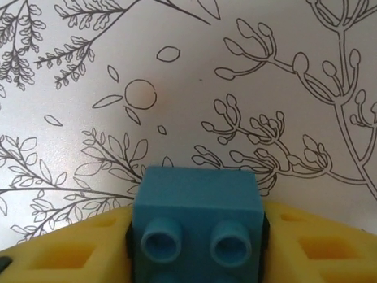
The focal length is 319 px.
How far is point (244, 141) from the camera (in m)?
0.090
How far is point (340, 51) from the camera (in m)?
0.081
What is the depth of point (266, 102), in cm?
8.6
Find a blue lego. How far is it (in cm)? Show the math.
Position in the image: (197, 205)
Edges: (132, 229), (262, 229)
Span in pixels = 262 - 132 = 130 px
Actual span ≈ 3.1 cm
Depth = focal length · actual span / span in pixels = 319 · 3.1 / 130 = 7.6 cm
